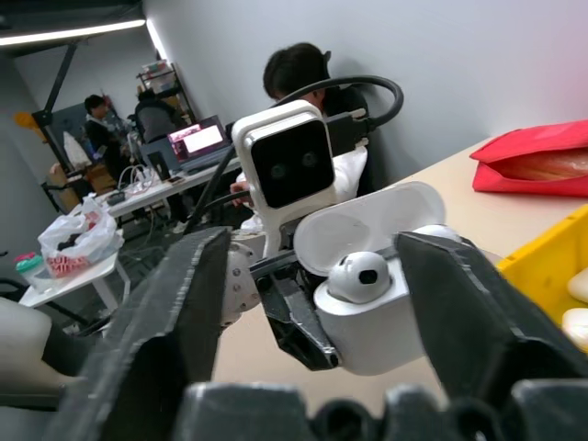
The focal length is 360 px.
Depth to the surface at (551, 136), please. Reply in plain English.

Depth: 615 mm.

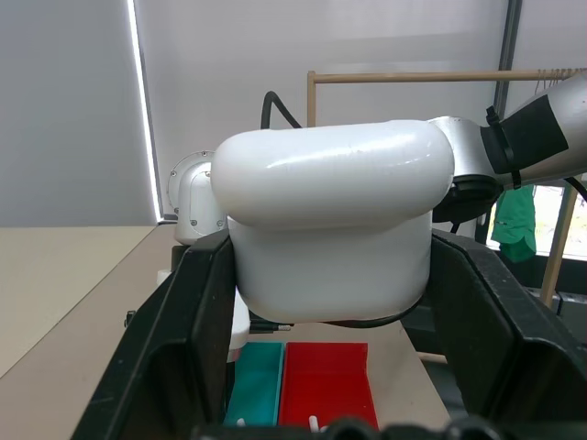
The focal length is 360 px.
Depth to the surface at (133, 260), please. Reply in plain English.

Depth: 603 mm.

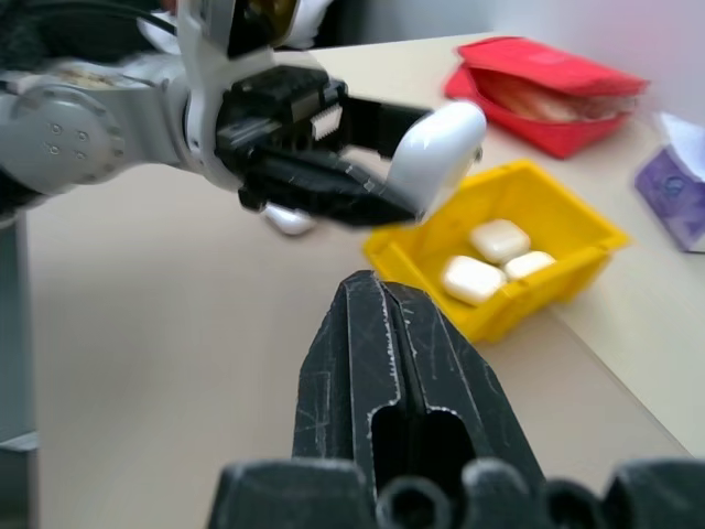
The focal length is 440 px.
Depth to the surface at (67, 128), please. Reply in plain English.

Depth: 220 mm.

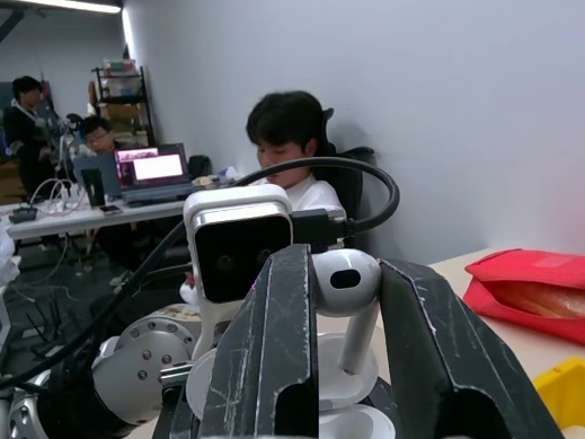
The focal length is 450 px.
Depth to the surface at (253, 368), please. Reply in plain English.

Depth: 60 mm.

